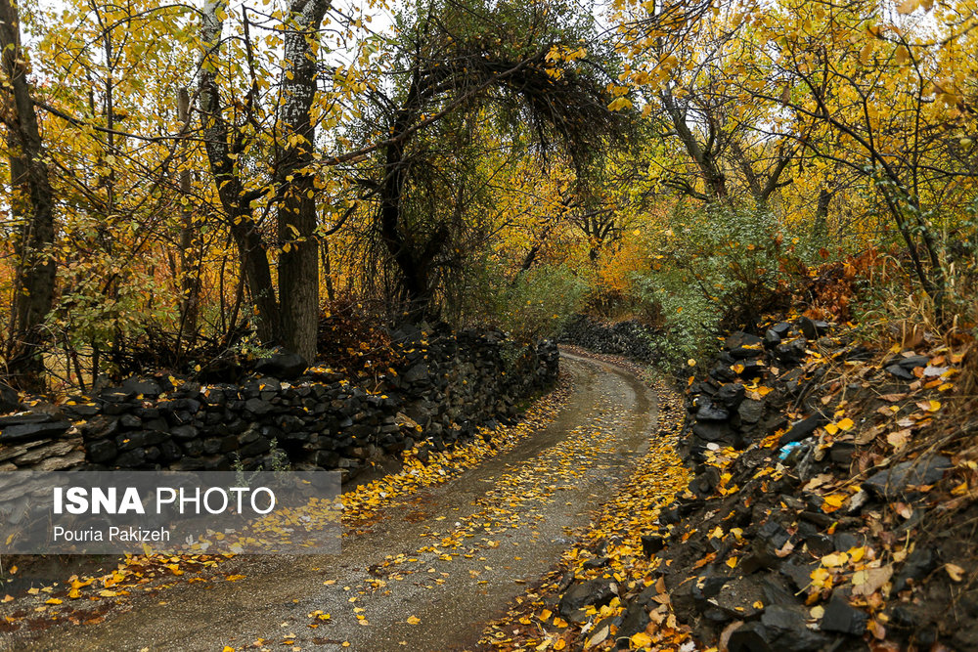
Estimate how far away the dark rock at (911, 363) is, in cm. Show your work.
Endpoints: (898, 365), (928, 358)
True span ≈ 20.6 cm
Span in the image = √((928 - 898)² + (365 - 358)²) = 31 px
Focal length ≈ 520 px
Distance = focal length · true span / span in the image = 520 · 20.6 / 31 = 345.5 cm
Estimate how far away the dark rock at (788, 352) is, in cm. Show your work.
Endpoints: (774, 350), (805, 350)
True span ≈ 30.9 cm
Span in the image = 805 - 774 = 31 px
Distance = focal length · true span / span in the image = 520 · 30.9 / 31 = 518.3 cm
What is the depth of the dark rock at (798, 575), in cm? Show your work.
Endpoints: (780, 566), (817, 566)
True span ≈ 18.8 cm
Span in the image = 817 - 780 = 37 px
Distance = focal length · true span / span in the image = 520 · 18.8 / 37 = 264.2 cm
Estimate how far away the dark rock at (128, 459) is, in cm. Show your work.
Endpoints: (114, 464), (145, 453)
True span ≈ 32.4 cm
Span in the image = √((145 - 114)² + (464 - 453)²) = 33 px
Distance = focal length · true span / span in the image = 520 · 32.4 / 33 = 510.5 cm
